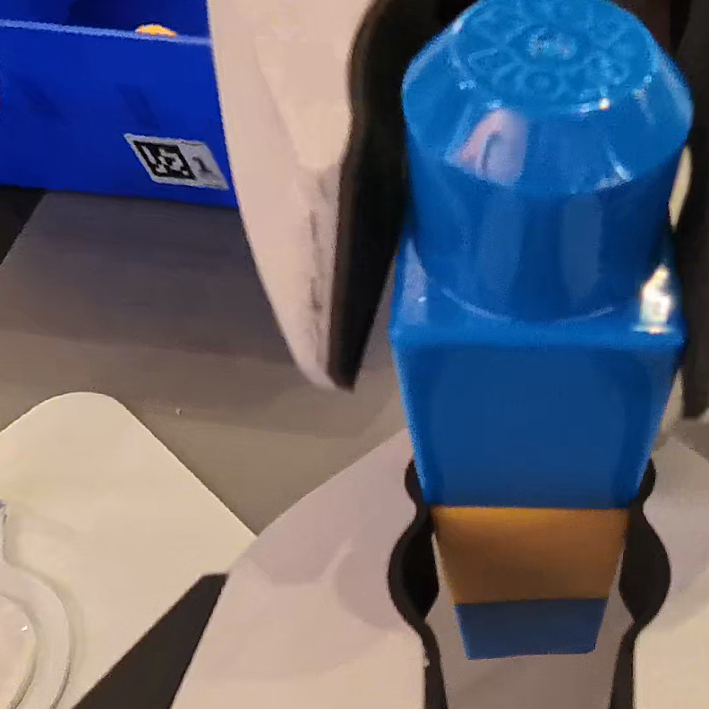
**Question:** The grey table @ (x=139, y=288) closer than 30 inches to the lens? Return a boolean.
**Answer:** true

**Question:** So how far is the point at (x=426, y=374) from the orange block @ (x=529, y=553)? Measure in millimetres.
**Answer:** 45

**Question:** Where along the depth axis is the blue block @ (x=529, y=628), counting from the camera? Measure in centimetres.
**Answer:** 12.9

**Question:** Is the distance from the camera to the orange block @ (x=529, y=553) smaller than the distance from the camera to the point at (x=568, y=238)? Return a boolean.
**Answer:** false

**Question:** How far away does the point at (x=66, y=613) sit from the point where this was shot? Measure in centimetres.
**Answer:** 31.4

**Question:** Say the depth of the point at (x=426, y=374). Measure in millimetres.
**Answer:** 79

